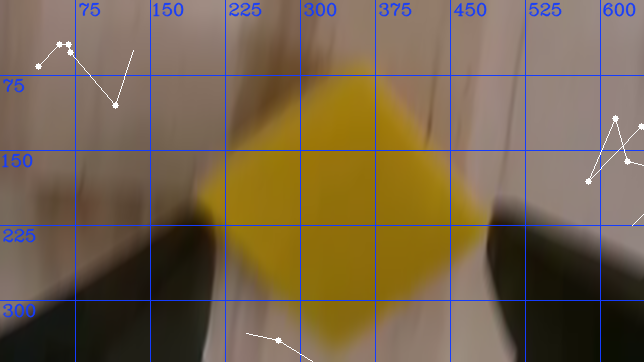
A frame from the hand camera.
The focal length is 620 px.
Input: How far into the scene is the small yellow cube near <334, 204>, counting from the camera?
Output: Around 8.6 cm.
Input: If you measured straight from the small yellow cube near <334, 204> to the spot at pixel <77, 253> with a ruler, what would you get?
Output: Straight line: 5.5 cm.
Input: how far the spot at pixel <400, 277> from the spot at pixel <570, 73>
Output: Close to 5.6 cm.
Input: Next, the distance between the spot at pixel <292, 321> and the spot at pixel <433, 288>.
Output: My estimate is 2.8 cm.
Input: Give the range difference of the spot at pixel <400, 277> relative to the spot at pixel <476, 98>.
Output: Just about -2.6 cm.
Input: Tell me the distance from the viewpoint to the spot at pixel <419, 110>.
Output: It's about 11.5 cm away.
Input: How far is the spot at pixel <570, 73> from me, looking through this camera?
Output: It's about 11.6 cm away.
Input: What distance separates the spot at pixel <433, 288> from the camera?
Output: Roughly 12.1 cm.
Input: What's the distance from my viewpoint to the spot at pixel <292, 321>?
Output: The depth is 12.0 cm.
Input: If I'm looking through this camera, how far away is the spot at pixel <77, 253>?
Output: The spot at pixel <77, 253> sits about 11.4 cm away.
